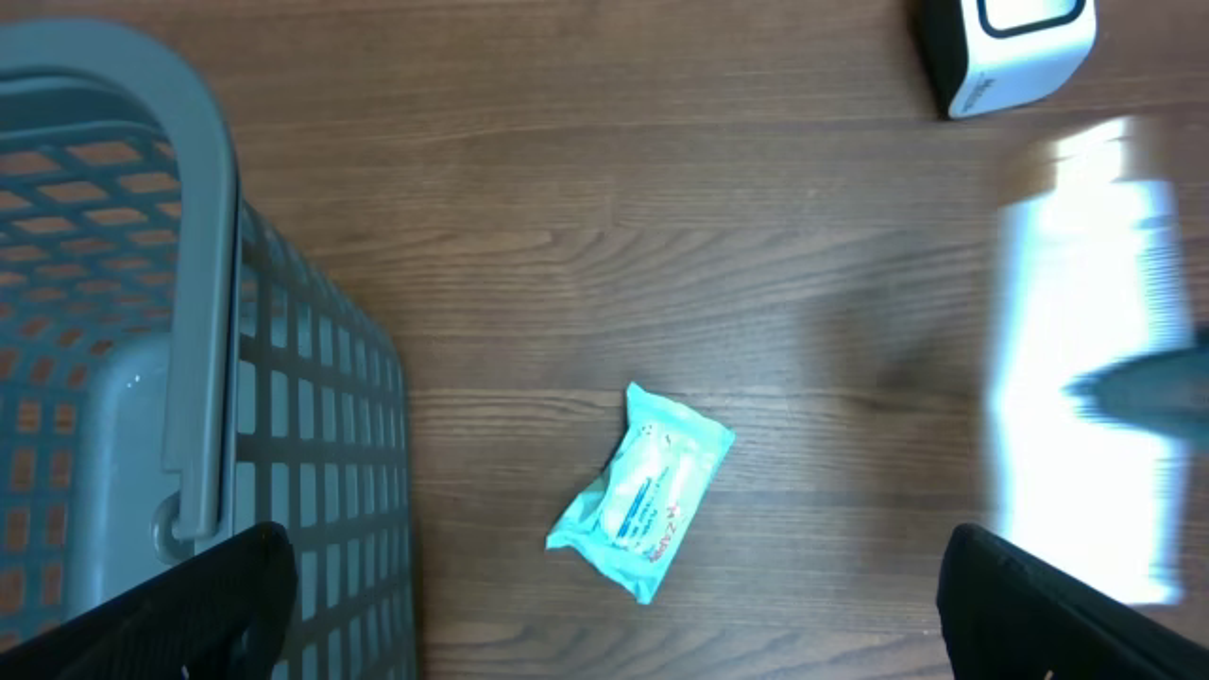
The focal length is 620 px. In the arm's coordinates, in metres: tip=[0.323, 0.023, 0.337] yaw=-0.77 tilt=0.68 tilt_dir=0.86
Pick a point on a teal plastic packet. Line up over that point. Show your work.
Teal plastic packet: pixel (624, 522)
Spot straight below the gripper: (626, 500)
Gap right in the picture ~ -0.001 m
Gap up in the picture ~ -0.013 m
Picture right, in the arm's axes = (cos(yaw), sin(yaw)) = (cos(-0.77), sin(-0.77)) = (0.718, -0.696)
Picture up, in the arm's axes = (-sin(yaw), cos(yaw)) = (0.696, 0.718)
Move = gap right * picture right + gap up * picture up = -0.001 * (0.718, -0.696) + (-0.013) * (0.696, 0.718) = (-0.010, -0.009) m
Goal = tip + move = (0.323, 0.023) + (-0.010, -0.009) = (0.313, 0.014) m
Distance to move = sqrt((-0.010)**2 + (-0.009)**2) = 0.013 m
Lined up already (within 0.02 m)? 0.013 < 0.02, so yes
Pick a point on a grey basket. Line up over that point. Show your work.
Grey basket: pixel (203, 418)
Spot straight below the gripper: (626, 500)
Gap right in the picture ~ -0.113 m
Gap up in the picture ~ 0.028 m
Picture right, in the arm's axes = (cos(yaw), sin(yaw)) = (cos(-0.77), sin(-0.77)) = (0.718, -0.696)
Picture up, in the arm's axes = (-sin(yaw), cos(yaw)) = (0.696, 0.718)
Move = gap right * picture right + gap up * picture up = -0.113 * (0.718, -0.696) + 0.028 * (0.696, 0.718) = (-0.062, 0.099) m
Goal = tip + move = (0.323, 0.023) + (-0.062, 0.099) = (0.261, 0.122) m
Distance to move = sqrt((-0.062)**2 + 0.099**2) = 0.117 m
Lined up already (within 0.02 m)? 0.117 >= 0.02, so no
